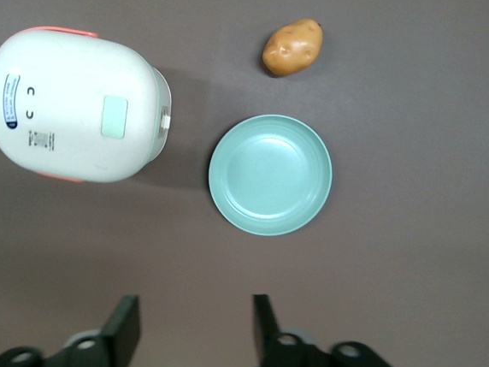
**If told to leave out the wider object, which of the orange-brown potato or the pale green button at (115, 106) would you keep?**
The pale green button

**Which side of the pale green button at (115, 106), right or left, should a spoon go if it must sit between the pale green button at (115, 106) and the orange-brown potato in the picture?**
Right

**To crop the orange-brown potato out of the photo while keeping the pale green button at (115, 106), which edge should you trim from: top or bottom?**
Top

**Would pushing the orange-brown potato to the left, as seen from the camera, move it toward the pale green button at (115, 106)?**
Yes

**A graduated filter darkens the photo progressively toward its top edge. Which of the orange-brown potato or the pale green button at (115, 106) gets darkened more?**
The orange-brown potato

